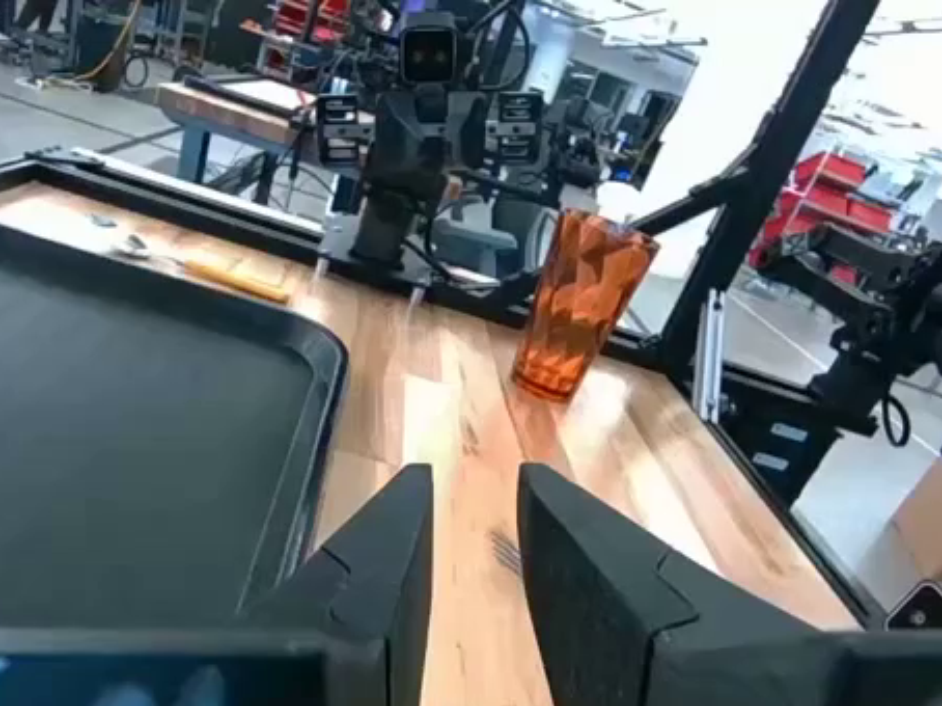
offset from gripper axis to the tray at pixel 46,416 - left: 0.215 meters and down: 0.087 meters
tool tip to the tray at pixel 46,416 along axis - 0.238 meters
